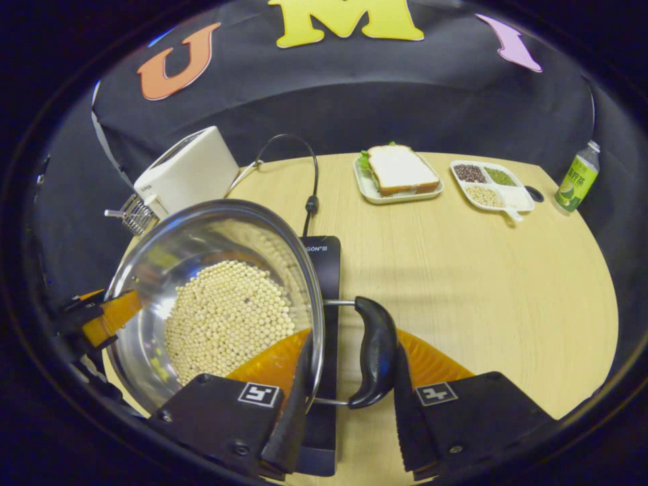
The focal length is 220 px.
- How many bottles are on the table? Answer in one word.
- One
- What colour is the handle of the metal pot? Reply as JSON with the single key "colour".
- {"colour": "black"}
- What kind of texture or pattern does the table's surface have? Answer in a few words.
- Light wood grain
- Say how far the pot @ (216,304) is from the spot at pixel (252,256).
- 7.5 cm
